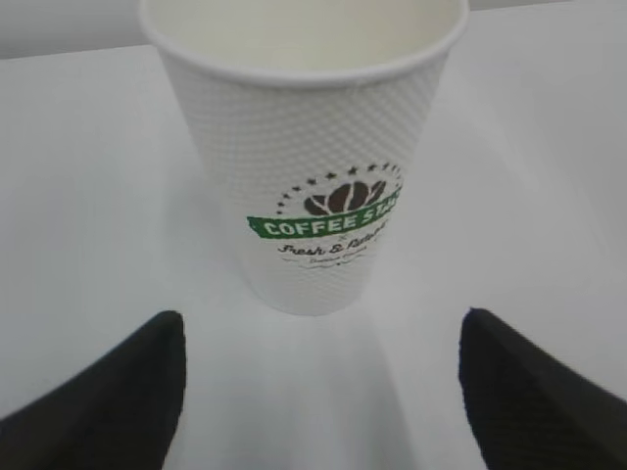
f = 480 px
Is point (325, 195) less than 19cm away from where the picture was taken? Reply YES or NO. YES
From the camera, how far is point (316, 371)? About 18.2cm
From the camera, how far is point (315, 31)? About 17.5cm
